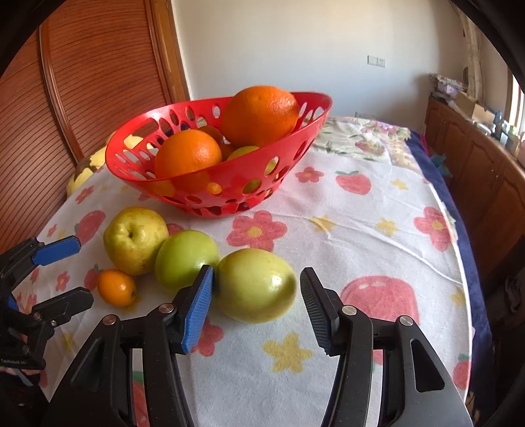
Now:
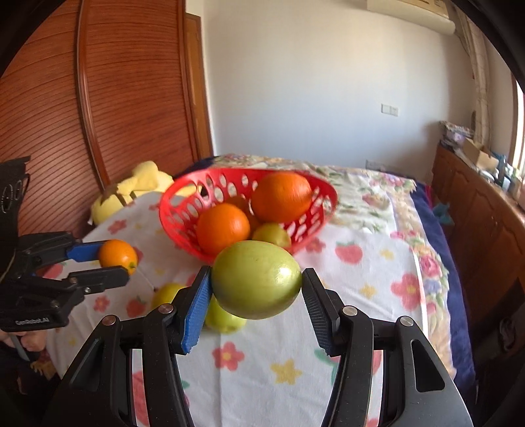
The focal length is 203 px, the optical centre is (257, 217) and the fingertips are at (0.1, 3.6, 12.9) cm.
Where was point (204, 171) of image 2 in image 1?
[167, 107]
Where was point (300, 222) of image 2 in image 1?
[286, 141]
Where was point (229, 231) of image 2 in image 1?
[192, 159]
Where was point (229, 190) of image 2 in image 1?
[198, 123]
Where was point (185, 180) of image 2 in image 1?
[144, 118]
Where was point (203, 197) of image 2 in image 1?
[167, 135]
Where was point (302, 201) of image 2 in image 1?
[285, 114]
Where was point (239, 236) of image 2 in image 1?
[205, 164]
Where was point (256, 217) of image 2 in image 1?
[231, 145]
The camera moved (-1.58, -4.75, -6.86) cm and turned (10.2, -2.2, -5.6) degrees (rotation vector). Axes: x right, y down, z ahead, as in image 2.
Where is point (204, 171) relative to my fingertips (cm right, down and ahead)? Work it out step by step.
Match in image 1: (167, 107)
Lens distortion: too large to triangulate
Estimated depth ≈ 34.6 cm
Right of the camera ≈ -9.3 cm
Down from the camera ≈ -8.1 cm
From the fingertips = (right, down, depth) - fingertips = (-9.3, -8.1, 34.6) - (0.1, 3.6, 12.9) = (-9.4, -11.7, 21.7) cm
Between the fingers? no
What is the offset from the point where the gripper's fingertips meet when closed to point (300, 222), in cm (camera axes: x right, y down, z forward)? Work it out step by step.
Match in image 1: (286, 141)
Lens distortion: small
Corrected for the turn = (286, 141) rotated by (-10.2, 2.2, 5.6) degrees = (298, 183)
Disparity in y = 183 - 222 = -39 px
Pixels from centre = 183 - 217 = -34 px
Depth = (focal length × move down - pixels from centre × move ahead) / disparity = (203 × (-4.75) - (-34) × (-6.86)) / (-39) = (-964.25 - 233.24) / (-39) = -1197.49 / (-39) = 30.7 cm
Right of the camera ≈ 6.7 cm
Down from the camera ≈ 0.7 cm
From the fingertips = (right, down, depth) - fingertips = (6.7, 0.7, 30.7) - (0.1, 3.6, 12.9) = (6.6, -2.9, 17.8) cm
Between the fingers? no
